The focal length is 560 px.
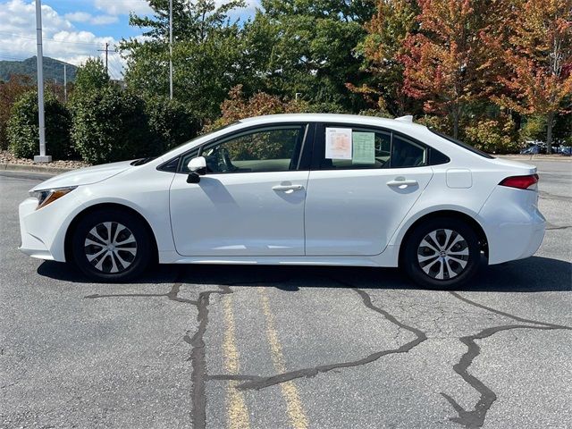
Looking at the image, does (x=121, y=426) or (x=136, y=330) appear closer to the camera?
(x=121, y=426)

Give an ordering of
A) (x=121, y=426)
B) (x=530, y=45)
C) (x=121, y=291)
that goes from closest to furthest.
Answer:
(x=121, y=426) < (x=121, y=291) < (x=530, y=45)

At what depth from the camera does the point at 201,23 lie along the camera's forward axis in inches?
1147

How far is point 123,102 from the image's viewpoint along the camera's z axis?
1462cm

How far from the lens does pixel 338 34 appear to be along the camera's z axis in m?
27.3

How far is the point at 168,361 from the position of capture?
3639mm

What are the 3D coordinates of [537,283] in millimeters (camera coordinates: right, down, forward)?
(2509, 691, 5566)

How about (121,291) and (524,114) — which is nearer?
(121,291)

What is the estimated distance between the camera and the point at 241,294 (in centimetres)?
499

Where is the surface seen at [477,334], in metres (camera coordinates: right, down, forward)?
(1.44, 0.90, 4.20)

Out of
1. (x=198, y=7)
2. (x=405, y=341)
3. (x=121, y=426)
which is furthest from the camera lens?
(x=198, y=7)

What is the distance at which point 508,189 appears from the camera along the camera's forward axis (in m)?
5.06

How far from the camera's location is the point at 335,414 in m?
3.04

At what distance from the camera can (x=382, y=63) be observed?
81.7ft

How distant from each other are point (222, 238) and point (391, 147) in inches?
69.8

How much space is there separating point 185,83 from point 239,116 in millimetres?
9816

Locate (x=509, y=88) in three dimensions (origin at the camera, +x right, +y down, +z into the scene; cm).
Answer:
(907, -509, 2261)

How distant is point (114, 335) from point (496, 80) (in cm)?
2241

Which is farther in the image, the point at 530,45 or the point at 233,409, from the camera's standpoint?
the point at 530,45

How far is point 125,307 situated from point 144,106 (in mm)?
11894

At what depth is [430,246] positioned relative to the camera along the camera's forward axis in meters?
5.13

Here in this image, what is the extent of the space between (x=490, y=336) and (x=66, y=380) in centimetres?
296

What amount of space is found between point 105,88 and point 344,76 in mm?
15931
